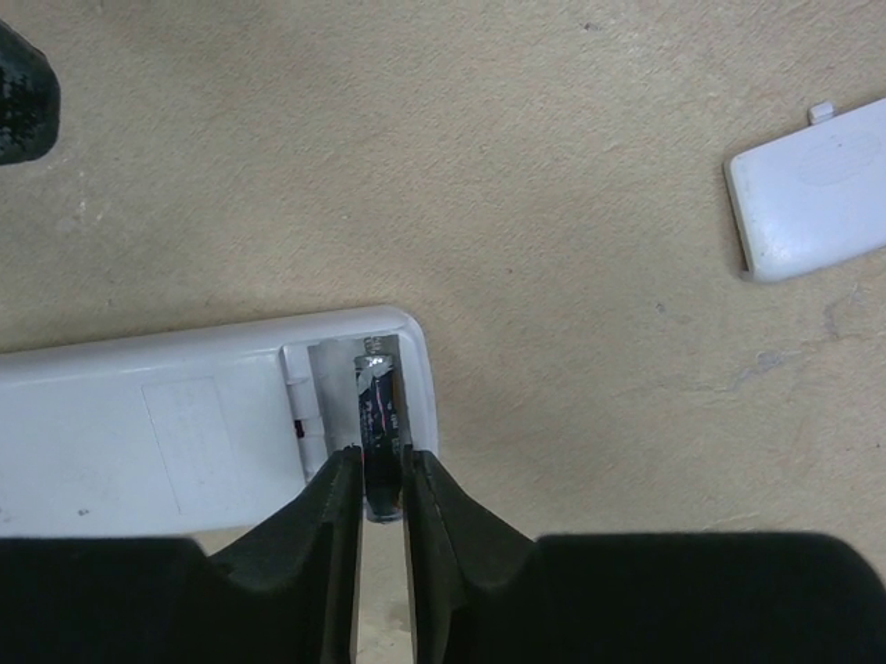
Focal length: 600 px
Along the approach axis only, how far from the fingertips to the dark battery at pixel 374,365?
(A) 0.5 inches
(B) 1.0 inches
(A) 0.5 inches

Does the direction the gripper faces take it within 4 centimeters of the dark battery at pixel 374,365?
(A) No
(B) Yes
(B) Yes

